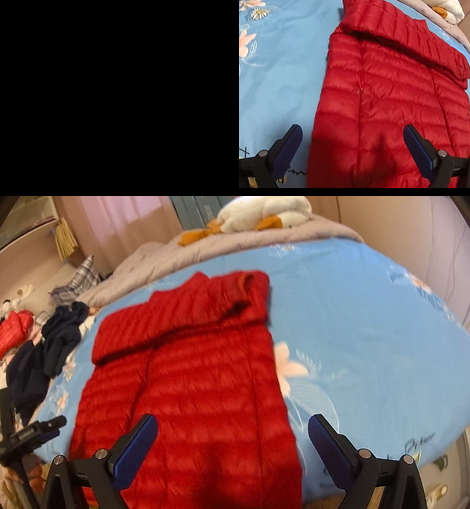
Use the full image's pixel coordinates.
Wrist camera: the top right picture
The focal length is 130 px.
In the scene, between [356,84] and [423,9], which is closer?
[356,84]

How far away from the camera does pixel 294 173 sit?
0.120 m

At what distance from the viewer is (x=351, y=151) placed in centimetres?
13.7

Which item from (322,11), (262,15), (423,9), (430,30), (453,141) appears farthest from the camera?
(423,9)

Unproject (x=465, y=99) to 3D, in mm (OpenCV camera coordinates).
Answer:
(320, 18, 273)

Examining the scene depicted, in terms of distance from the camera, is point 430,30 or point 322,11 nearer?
point 322,11

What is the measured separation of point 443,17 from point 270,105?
103.7cm

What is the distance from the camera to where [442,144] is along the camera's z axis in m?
0.159

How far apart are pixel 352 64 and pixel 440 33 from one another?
67.5cm

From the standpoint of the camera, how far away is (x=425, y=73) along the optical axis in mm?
244

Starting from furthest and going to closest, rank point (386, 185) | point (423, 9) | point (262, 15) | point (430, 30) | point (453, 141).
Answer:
point (423, 9) > point (430, 30) > point (262, 15) > point (453, 141) > point (386, 185)

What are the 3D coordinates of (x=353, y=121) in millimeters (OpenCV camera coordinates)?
(-1, 33, 156)

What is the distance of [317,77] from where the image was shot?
0.612 feet

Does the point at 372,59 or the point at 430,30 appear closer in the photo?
the point at 372,59

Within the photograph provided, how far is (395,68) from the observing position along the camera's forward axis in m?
0.215

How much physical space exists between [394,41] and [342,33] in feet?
0.333

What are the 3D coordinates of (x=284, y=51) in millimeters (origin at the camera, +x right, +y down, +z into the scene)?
(-117, -71, 189)

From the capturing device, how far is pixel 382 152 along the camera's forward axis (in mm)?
142

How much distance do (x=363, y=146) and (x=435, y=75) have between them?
23.4 cm

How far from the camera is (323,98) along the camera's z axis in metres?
0.161

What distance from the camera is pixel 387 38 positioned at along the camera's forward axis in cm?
22.0

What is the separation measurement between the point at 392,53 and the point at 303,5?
0.267 metres

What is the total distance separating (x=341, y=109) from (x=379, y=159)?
0.249 feet
